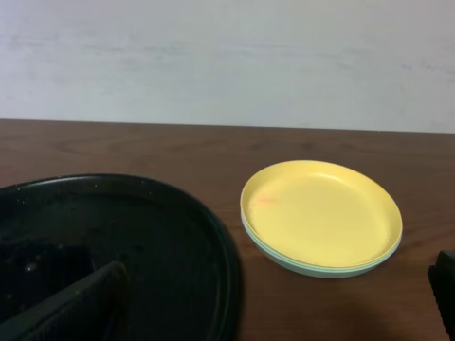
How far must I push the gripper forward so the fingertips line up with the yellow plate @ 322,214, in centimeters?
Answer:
24.7 centimetres
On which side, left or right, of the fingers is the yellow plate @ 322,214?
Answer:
Right
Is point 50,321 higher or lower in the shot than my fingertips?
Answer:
Lower
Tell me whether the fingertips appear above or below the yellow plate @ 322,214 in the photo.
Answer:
Below
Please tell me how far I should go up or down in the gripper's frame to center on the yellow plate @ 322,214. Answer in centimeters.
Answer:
13.5 centimetres down
